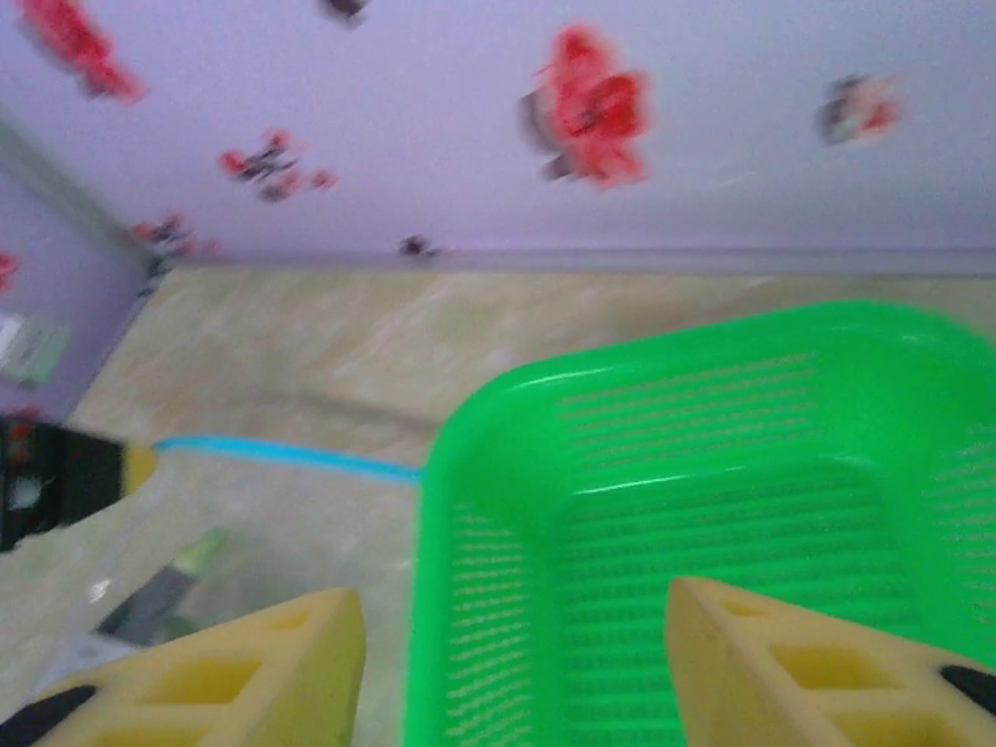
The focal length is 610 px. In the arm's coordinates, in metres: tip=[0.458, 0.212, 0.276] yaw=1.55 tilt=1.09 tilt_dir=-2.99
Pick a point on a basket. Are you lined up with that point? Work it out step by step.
Basket: at (800, 455)
Where the gripper would land if it went straight down: (695, 745)
Gap right in the image ≈ 0.085 m
Gap up in the image ≈ 0.135 m
Image right, in the arm's axes = (cos(yaw), sin(yaw)) = (cos(1.55), sin(1.55)) = (0.021, 1.000)
Image up, in the arm's axes = (-sin(yaw), cos(yaw)) = (-1.000, 0.021)
Move = gap right × image right + gap up × image up = 0.085 × (0.021, 1.000) + 0.135 × (-1.000, 0.021) = (-0.133, 0.088) m
New position = tip + move = (0.458, 0.212) + (-0.133, 0.088) = (0.325, 0.300) m
Distance to move = √((-0.133)² + 0.088²) = 0.159 m
Lined up (within 0.02 m)? 0.159 ≥ 0.02, so no
